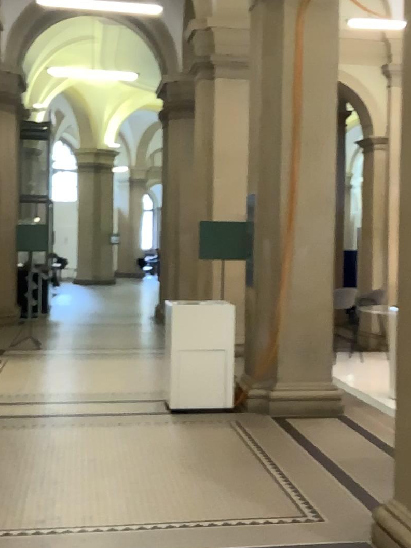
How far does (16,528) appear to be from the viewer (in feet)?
14.9

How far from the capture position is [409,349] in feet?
13.5

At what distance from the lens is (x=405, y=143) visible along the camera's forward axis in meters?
4.16

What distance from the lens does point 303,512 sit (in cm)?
478

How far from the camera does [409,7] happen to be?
4.05 meters
